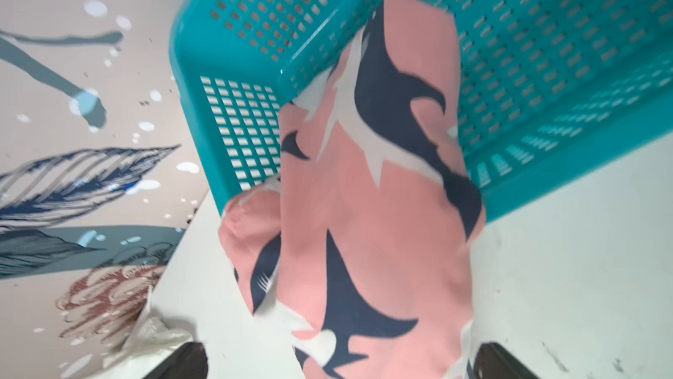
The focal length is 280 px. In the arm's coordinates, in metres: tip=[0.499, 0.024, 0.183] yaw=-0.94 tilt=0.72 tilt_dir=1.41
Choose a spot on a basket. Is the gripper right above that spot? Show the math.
Basket: at (590, 53)
Spot straight below the gripper: (383, 318)
Error right in the picture ≈ 0.094 m
Error up in the picture ≈ 0.142 m
Picture right, in the arm's axes = (cos(yaw), sin(yaw)) = (cos(-0.94), sin(-0.94)) = (0.590, -0.808)
Picture up, in the arm's axes = (-sin(yaw), cos(yaw)) = (0.808, 0.590)
Move = error right · picture right + error up · picture up = 0.094 · (0.590, -0.808) + 0.142 · (0.808, 0.590) = (0.170, 0.008) m
Goal = tip + move = (0.499, 0.024) + (0.170, 0.008) = (0.669, 0.032) m
Distance to move = √(0.170² + 0.008²) = 0.170 m
Lined up (within 0.02 m)? 0.170 ≥ 0.02, so no
